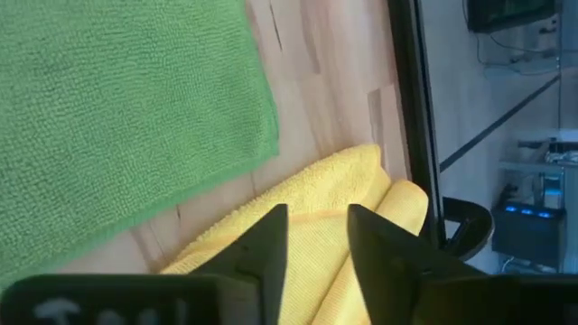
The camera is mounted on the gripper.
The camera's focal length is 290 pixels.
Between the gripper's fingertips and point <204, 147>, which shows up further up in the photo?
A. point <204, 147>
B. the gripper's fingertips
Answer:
A
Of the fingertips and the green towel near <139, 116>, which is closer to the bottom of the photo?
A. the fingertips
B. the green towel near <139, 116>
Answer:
A
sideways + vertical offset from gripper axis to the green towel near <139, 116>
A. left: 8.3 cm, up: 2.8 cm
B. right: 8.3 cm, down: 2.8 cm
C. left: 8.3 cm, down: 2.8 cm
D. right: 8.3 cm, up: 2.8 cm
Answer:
A
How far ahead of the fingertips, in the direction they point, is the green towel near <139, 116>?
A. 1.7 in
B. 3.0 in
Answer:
A
